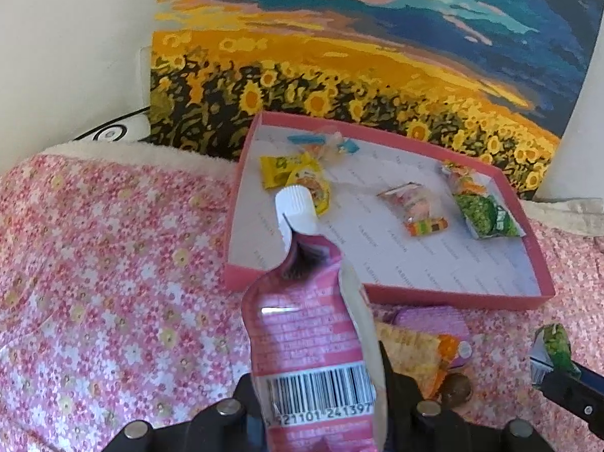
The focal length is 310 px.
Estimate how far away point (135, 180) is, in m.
0.208
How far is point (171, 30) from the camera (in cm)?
19.0
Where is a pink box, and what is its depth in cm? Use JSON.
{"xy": [439, 271], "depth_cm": 24.4}
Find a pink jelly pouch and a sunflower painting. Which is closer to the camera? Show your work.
Pink jelly pouch: at (318, 376), depth ≈ 6.9 cm
Sunflower painting: at (456, 38), depth ≈ 22.2 cm
Depths: 6.9 < 22.2
Closer to the camera: pink jelly pouch
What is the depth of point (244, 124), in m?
0.268
